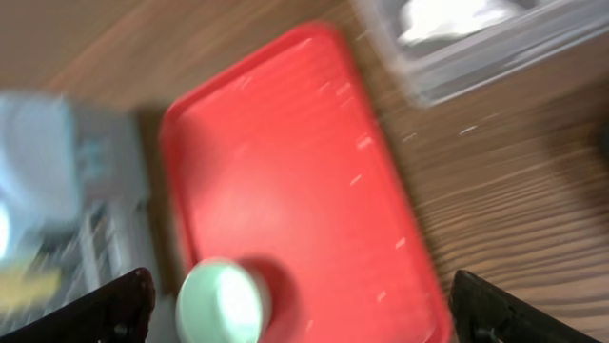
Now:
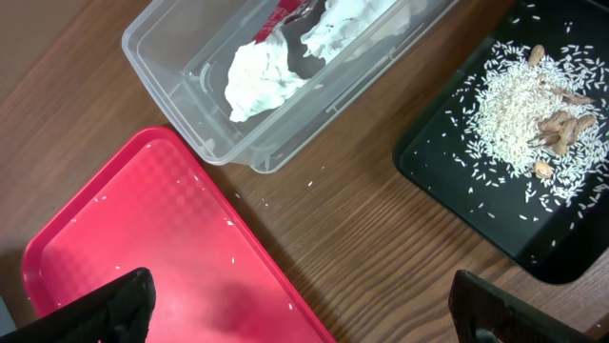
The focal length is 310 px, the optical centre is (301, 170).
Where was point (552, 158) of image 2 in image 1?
out of view
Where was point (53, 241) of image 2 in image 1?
[193, 108]
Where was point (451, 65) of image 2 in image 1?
out of view
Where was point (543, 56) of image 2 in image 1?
out of view
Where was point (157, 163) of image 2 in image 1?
[311, 61]
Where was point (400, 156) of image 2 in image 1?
[597, 131]
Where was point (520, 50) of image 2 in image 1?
out of view
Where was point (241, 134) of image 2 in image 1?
[408, 56]
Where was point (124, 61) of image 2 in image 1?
out of view
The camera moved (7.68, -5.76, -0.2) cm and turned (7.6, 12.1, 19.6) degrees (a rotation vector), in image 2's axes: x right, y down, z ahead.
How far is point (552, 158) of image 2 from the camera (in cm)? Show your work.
Same point in image 1: out of view, so can't triangulate
Depth by eye ~ 29.9 cm
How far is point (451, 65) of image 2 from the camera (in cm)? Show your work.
Same point in image 1: out of view, so can't triangulate
Depth by eye ~ 33.5 cm
